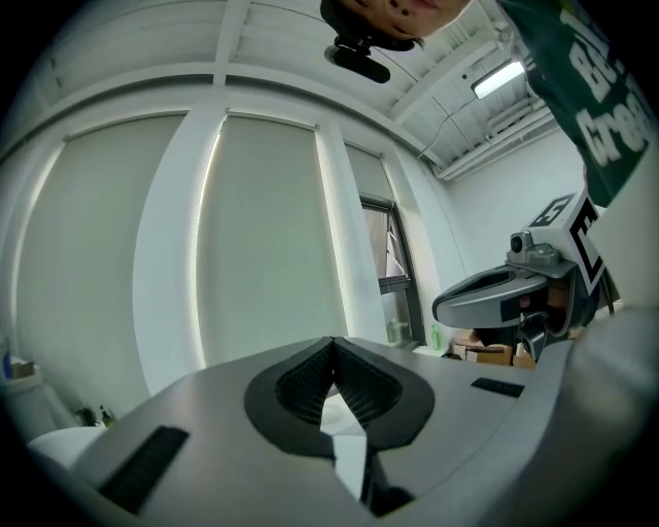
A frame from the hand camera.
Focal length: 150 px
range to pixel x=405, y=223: 132 centimetres
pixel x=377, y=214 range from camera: 143 centimetres
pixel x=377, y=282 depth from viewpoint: 76 centimetres
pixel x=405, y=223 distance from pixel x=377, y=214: 28 centimetres
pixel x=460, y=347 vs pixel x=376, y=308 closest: Pixel x=376, y=308
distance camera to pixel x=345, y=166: 86 centimetres
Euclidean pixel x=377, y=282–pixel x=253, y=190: 81 centimetres
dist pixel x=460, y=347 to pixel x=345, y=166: 147 centimetres
